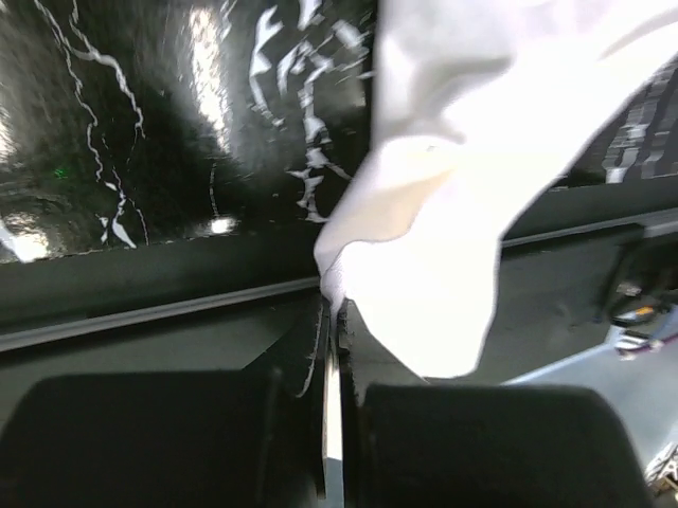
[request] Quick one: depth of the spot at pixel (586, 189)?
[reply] 275 millimetres
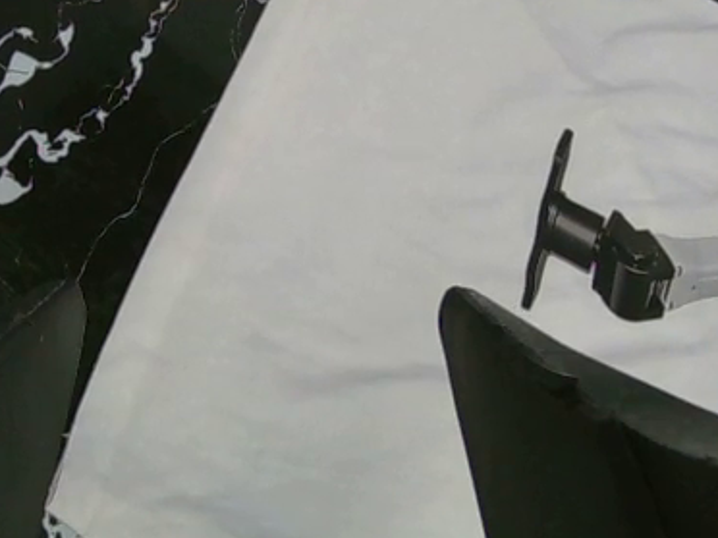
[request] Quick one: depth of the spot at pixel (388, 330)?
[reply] 409 millimetres
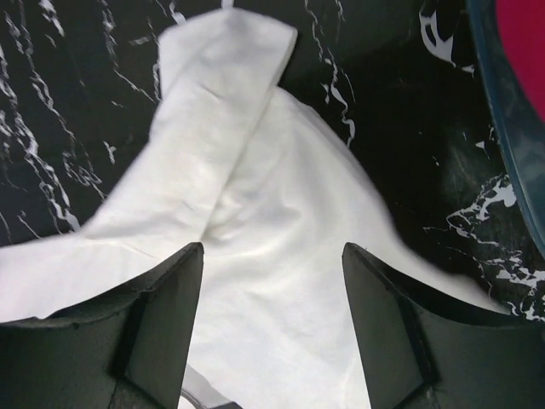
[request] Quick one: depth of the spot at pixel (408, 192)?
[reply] 189 millimetres
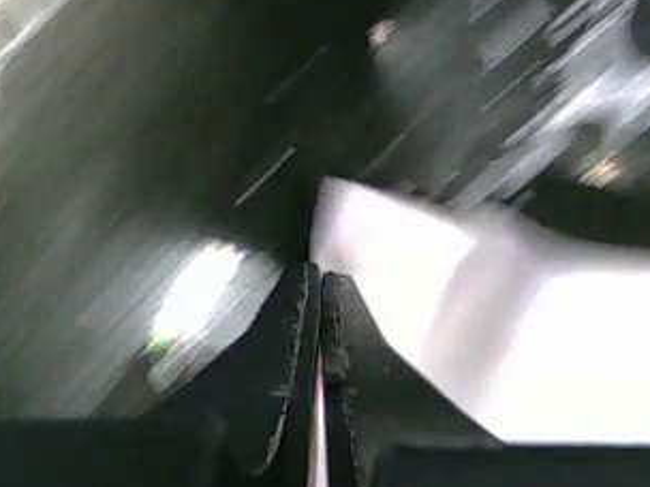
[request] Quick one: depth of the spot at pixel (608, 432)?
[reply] 182 millimetres
